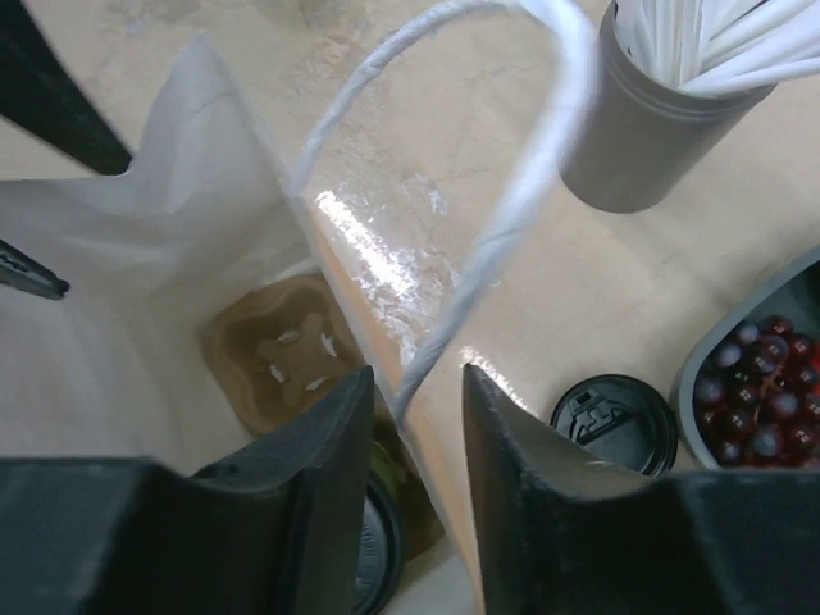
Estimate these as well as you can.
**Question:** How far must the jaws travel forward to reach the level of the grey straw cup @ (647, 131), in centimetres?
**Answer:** 20.1 cm.

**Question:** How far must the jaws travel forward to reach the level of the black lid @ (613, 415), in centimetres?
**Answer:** 10.0 cm.

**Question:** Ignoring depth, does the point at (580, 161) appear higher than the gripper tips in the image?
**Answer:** Yes.

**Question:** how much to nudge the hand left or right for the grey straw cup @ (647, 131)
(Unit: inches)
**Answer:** Right by 5.5 in.

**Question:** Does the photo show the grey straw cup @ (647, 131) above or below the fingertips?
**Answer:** Above.

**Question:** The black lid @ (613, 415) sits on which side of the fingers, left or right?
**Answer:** Right.

